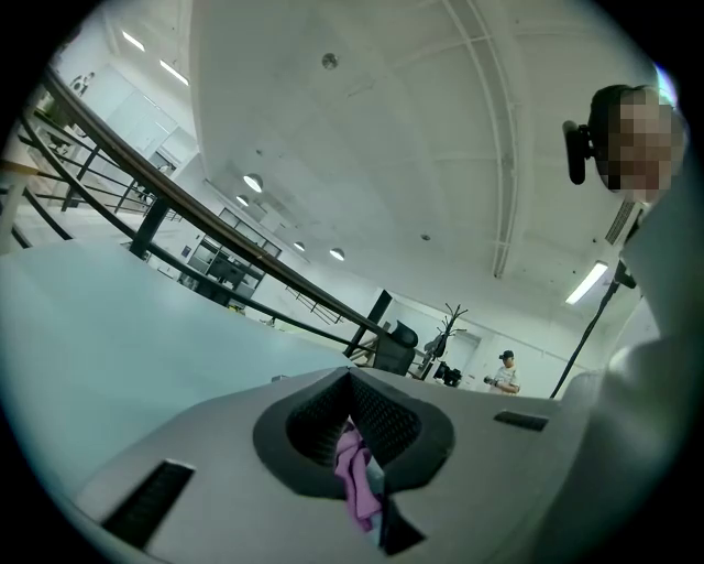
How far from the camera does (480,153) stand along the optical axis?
1608 mm

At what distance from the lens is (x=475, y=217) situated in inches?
102.38

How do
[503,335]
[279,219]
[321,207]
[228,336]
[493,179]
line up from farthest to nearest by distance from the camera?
[279,219]
[321,207]
[503,335]
[493,179]
[228,336]

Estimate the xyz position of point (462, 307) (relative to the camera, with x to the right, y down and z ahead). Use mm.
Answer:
(2672, 629, 3556)

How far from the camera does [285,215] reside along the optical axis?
6.068 metres

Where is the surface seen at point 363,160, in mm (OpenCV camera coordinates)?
(237, -2388, 2845)

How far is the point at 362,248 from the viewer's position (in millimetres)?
5673

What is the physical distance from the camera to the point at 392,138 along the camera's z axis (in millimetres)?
2161

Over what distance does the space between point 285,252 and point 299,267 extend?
901mm

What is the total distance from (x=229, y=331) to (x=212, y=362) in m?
0.184

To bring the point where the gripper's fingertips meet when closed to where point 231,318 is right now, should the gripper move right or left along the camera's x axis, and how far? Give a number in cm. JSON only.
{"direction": "left", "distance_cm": 43.3}

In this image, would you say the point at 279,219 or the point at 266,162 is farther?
the point at 279,219

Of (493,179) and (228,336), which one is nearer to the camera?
(228,336)

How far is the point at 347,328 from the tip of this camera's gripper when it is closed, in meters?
3.420

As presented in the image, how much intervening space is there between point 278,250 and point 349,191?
4158mm

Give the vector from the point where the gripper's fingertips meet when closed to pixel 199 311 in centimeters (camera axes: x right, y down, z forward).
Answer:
(-46.5, 3.5, 28.6)

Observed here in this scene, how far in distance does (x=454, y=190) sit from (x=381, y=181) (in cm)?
147.1

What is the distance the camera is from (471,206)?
97.23 inches

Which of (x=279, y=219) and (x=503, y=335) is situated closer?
(x=503, y=335)

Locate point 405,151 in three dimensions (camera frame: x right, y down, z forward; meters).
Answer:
(0.889, -2.153, 2.269)

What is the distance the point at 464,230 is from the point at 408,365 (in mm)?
3070

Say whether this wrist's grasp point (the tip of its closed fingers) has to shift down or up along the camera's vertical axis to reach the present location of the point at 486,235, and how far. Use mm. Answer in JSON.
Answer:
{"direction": "up", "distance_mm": 995}

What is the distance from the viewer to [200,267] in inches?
210.38

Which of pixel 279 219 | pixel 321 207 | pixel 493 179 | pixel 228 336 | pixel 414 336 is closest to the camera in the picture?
pixel 228 336

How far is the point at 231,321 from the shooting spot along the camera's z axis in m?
0.494

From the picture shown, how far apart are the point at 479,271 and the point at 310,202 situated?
5.121m

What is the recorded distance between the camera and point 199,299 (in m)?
0.455
